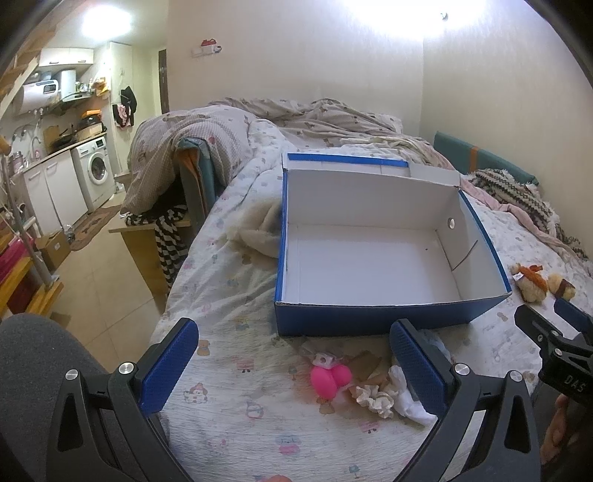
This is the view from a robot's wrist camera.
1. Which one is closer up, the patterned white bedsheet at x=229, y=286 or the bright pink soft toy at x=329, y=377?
the bright pink soft toy
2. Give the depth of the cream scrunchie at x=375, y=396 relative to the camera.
22.5 centimeters
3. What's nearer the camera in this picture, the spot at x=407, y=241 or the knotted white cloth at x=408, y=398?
the knotted white cloth at x=408, y=398
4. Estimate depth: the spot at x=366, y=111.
150.0 centimeters
